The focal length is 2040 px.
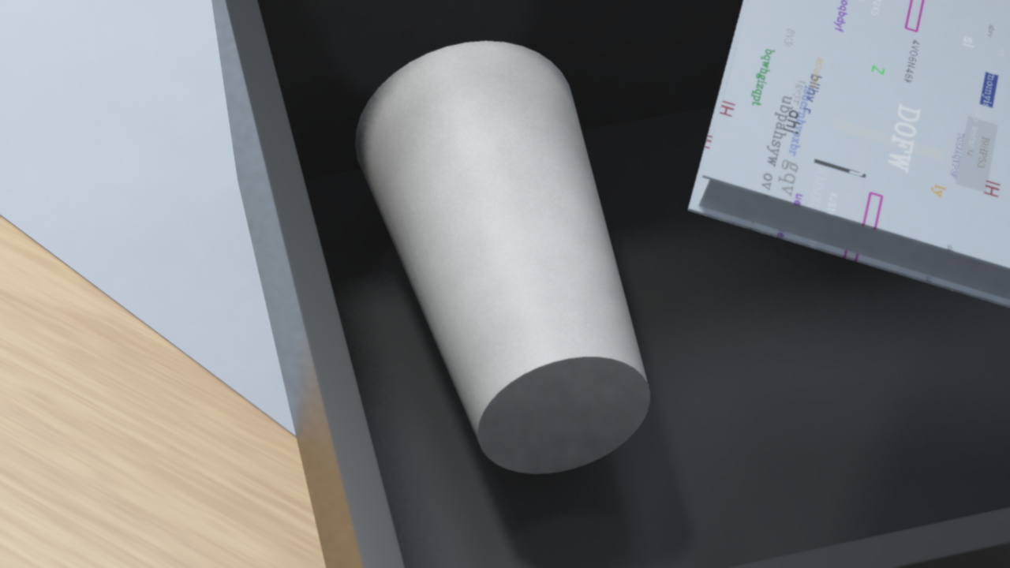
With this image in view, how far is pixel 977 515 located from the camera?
40.0cm

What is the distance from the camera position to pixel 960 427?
563 mm

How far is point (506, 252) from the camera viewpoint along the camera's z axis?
52.9 centimetres

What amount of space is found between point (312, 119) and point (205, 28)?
89mm

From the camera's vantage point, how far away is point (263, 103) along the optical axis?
48.2cm

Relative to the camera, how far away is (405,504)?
1.794 feet

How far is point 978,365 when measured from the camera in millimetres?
578

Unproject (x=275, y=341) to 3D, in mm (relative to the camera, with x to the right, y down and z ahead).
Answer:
(-65, 17, 581)

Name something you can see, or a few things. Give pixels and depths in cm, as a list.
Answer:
- cup (507, 251): 52.9 cm

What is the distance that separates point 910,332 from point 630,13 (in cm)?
12.7

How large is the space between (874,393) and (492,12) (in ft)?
0.514

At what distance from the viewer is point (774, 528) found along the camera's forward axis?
54.1 cm

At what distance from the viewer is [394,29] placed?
59.6 cm

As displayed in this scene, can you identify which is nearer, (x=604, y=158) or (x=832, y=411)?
(x=832, y=411)

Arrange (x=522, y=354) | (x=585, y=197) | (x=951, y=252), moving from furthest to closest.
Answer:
(x=585, y=197) > (x=522, y=354) > (x=951, y=252)

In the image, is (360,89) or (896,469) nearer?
(896,469)

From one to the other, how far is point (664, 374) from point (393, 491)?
0.086m

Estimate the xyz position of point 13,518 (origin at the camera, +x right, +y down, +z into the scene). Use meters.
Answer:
(-0.132, 0.063, 0.549)
